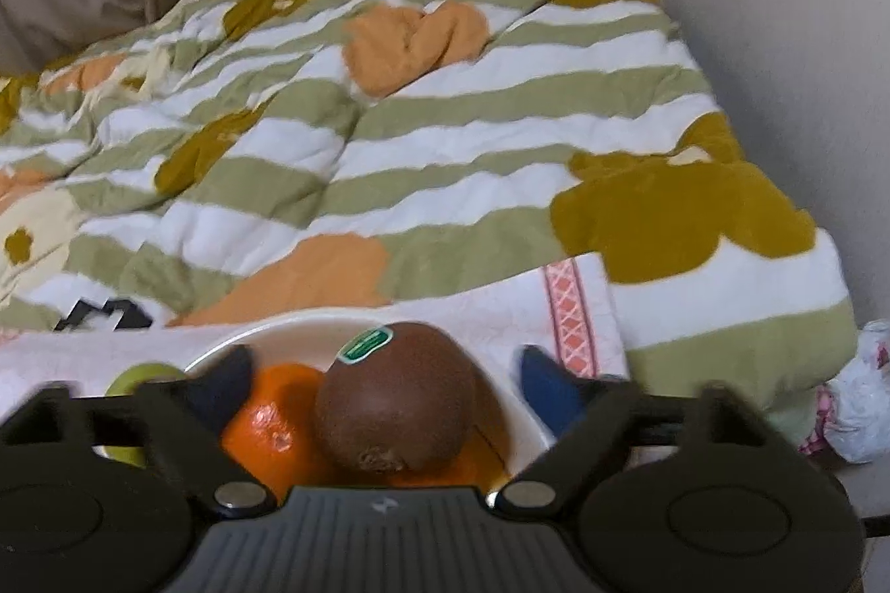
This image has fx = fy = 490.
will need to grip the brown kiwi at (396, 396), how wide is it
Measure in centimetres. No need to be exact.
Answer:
about 5cm
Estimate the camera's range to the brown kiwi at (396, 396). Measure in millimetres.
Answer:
about 139mm
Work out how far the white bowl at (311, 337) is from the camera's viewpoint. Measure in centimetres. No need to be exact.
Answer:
about 21cm
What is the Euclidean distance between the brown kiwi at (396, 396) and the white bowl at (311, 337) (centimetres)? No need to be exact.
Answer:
about 8cm
